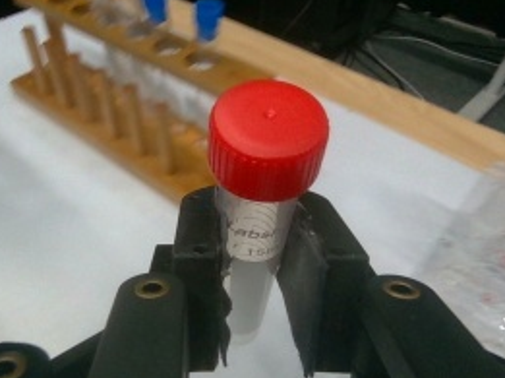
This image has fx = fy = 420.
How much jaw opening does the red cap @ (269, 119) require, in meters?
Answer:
approximately 0.017 meters
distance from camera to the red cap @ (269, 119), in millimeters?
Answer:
approximately 63 millimeters
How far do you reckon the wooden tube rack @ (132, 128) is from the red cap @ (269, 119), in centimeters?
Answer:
approximately 24.1 centimeters
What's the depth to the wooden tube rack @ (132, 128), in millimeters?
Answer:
approximately 293 millimeters
